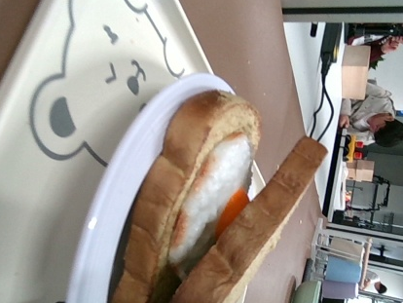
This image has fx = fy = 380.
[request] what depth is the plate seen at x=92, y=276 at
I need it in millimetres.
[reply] 139
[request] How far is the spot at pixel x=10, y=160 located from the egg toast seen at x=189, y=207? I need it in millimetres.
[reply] 78
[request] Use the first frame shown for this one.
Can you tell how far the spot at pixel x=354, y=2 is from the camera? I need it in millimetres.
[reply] 386
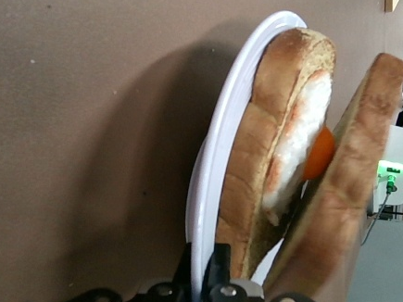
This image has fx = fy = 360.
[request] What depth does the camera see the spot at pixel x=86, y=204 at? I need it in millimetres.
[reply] 143
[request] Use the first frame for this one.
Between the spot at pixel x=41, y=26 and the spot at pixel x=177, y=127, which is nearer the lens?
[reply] spot at pixel x=41, y=26
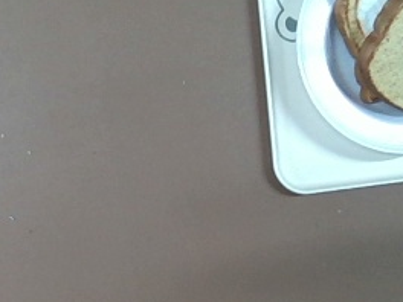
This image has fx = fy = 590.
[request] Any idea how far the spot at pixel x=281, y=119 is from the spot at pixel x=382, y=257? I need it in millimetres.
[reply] 181
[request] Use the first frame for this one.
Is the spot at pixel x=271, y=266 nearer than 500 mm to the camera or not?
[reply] No
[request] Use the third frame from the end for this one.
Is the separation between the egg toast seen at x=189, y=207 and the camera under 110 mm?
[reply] No
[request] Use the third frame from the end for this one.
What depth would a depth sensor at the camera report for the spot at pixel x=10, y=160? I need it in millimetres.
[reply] 145
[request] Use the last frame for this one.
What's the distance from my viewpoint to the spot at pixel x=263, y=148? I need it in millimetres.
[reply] 641
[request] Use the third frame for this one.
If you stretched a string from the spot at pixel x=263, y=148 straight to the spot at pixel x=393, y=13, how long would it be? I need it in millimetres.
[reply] 169
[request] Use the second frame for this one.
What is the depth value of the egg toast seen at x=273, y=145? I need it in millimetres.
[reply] 167
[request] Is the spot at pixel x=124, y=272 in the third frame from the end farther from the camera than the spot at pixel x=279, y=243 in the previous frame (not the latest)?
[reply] No
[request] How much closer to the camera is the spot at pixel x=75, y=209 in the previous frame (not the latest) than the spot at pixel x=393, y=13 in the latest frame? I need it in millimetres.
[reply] 448
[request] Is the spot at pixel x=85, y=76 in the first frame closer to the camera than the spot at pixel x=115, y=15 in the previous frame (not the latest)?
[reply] No
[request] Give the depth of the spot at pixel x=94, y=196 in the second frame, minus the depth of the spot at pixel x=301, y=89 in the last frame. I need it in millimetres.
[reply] -501
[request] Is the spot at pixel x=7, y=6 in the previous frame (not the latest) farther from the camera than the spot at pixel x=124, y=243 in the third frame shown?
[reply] No
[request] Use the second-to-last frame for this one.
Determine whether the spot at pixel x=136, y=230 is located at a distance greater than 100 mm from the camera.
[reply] Yes
